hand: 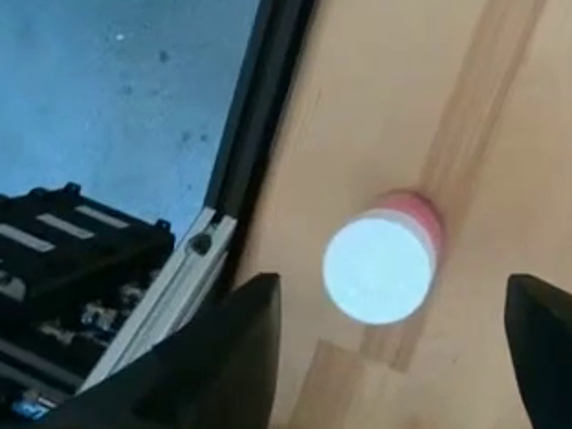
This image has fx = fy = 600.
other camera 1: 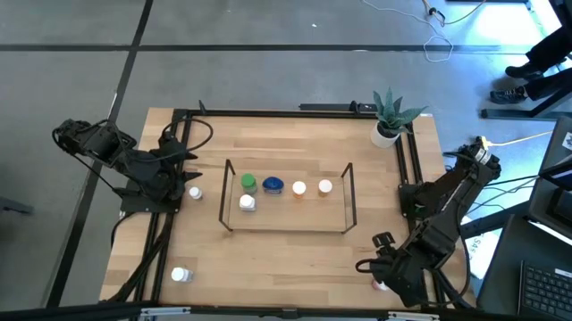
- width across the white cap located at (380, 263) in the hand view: 0.041 meters
